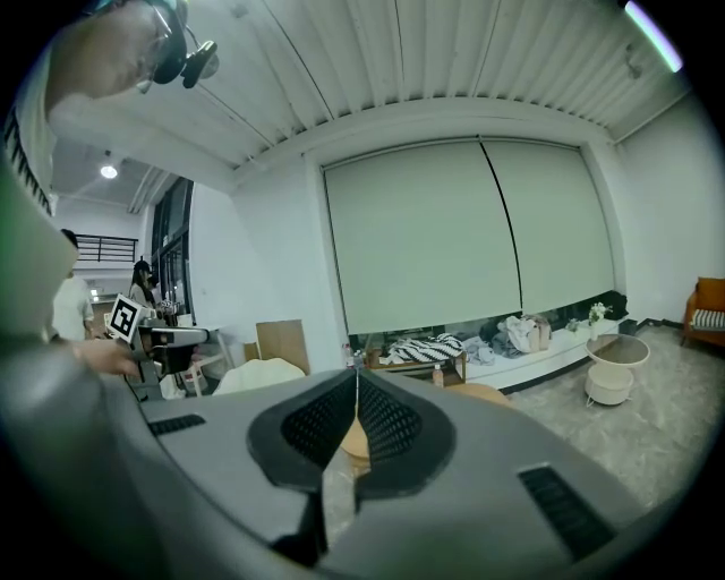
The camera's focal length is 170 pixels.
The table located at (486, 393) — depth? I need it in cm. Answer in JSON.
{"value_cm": 83.4}

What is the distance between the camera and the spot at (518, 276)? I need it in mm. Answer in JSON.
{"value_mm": 1303}

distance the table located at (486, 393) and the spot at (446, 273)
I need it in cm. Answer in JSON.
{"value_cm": 101.9}

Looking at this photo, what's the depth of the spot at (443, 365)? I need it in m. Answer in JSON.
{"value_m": 1.335}

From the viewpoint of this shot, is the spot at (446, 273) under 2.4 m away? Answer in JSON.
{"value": true}

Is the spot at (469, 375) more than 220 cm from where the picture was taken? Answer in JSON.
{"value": false}

